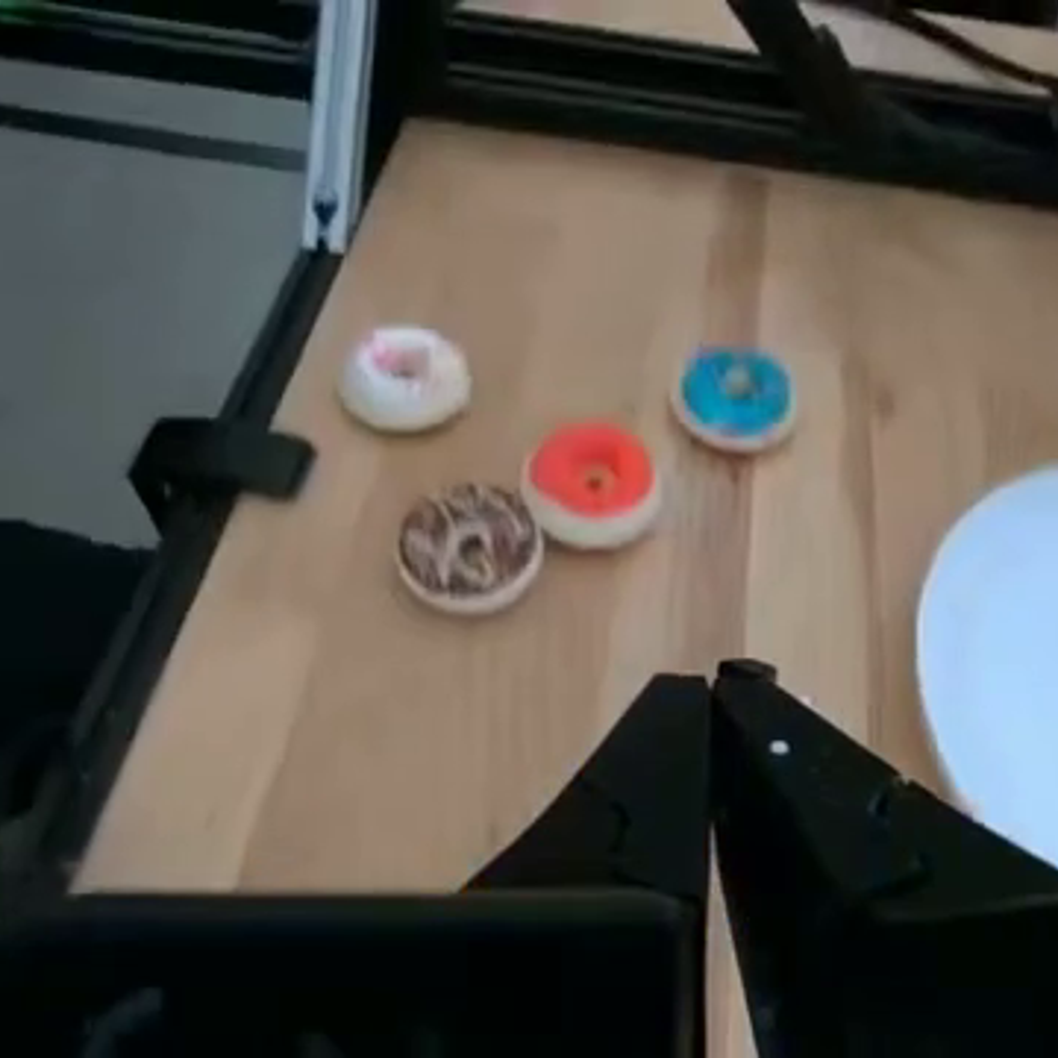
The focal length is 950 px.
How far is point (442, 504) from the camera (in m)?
0.322
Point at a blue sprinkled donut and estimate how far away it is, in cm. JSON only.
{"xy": [736, 401], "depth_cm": 36.6}
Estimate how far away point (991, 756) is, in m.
0.290
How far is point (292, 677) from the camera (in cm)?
30.1
